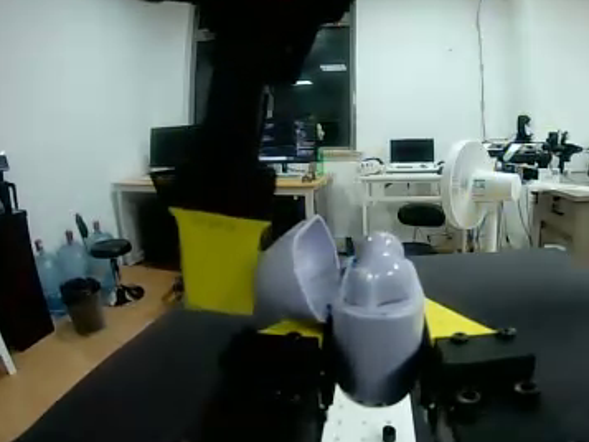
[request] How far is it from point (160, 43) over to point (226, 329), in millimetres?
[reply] About 3256 millimetres, straight-line.
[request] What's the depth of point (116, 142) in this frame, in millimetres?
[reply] Around 2544 millimetres.
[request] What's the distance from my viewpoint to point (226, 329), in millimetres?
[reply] It's roughly 434 millimetres from the lens.
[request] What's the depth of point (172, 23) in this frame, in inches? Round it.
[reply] Somewhere near 116 inches.
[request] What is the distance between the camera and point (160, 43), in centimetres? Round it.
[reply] 286 centimetres, roughly.
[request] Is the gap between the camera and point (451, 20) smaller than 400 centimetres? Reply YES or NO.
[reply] YES
